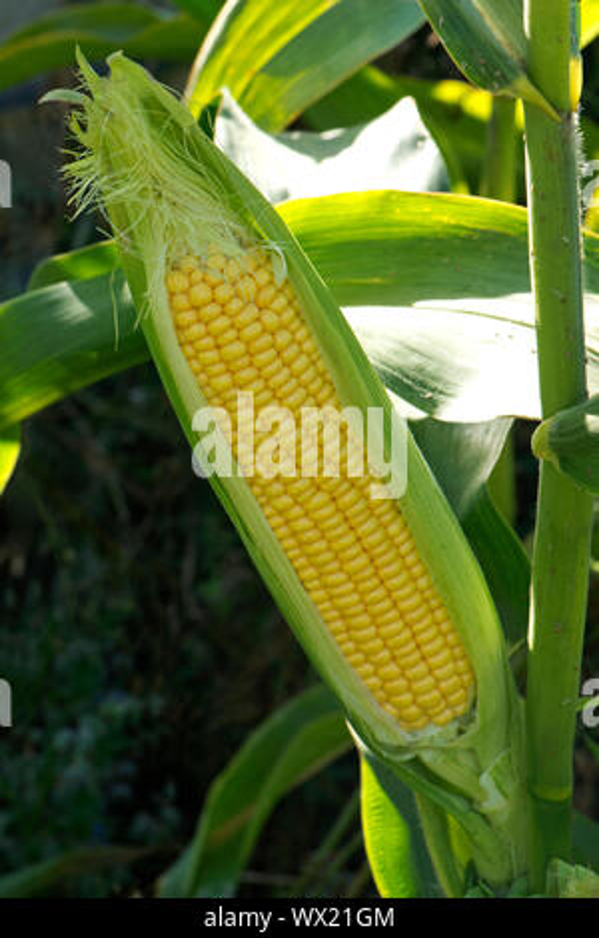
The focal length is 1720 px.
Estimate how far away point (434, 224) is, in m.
0.54
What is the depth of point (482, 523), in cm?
56.8
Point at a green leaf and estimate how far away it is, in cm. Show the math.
Position in the image: (334, 154)
Edges: (216, 142), (442, 160)
Apparent span = sqrt((442 - 216)**2 + (160 - 142)**2) = 227 px
Real span ~ 8.1 cm
Distance from the camera = focal length * real span / apparent span = 1720 * 8.1 / 227 = 61.4 cm
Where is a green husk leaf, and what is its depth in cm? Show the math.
Position in the image: (234, 218)
Edges: (84, 62), (516, 865)
Apparent span = sqrt((516 - 84)**2 + (865 - 62)**2) = 912 px
Real span ~ 25.3 cm
Distance from the camera = focal length * real span / apparent span = 1720 * 25.3 / 912 = 47.7 cm
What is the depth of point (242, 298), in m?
0.47
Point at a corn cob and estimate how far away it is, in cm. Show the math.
Position in the image: (310, 523)
Edges: (82, 62), (520, 859)
Apparent span = sqrt((520 - 82)**2 + (859 - 62)**2) = 909 px
Real span ~ 25.8 cm
Distance from the camera = focal length * real span / apparent span = 1720 * 25.8 / 909 = 48.8 cm
